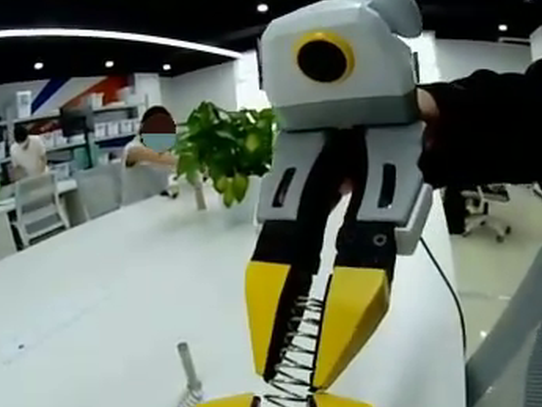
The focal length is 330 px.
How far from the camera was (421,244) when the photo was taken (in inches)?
24.95

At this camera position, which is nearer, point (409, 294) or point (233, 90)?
point (409, 294)

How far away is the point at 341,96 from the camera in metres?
0.15

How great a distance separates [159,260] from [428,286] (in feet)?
1.76

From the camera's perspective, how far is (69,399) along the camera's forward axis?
0.925 ft

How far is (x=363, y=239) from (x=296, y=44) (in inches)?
3.56

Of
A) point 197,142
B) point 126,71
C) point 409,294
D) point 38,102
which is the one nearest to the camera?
point 409,294

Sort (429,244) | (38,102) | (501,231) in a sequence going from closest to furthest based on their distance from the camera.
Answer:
(429,244), (501,231), (38,102)

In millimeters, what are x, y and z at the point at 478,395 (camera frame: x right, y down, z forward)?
(221, 198, 259)

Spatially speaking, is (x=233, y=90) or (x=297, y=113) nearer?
(x=297, y=113)

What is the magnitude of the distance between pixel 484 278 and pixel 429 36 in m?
4.27

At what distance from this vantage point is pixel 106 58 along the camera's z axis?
5390 mm

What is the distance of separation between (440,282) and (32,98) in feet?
20.75

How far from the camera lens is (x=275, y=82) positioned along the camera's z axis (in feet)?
0.52

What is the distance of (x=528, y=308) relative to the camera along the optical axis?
0.23m

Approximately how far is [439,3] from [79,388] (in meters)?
5.09

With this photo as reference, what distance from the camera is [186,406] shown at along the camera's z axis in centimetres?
28.0

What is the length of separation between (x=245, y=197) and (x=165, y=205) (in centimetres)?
50.2

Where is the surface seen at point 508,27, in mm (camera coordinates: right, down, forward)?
(3442, -2792, 3526)

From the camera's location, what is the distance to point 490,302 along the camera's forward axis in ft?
5.44

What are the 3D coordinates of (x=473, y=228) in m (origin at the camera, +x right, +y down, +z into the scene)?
(1.920, 0.194, 2.740)

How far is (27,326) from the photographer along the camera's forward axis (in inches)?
17.24

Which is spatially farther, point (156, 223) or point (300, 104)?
point (156, 223)
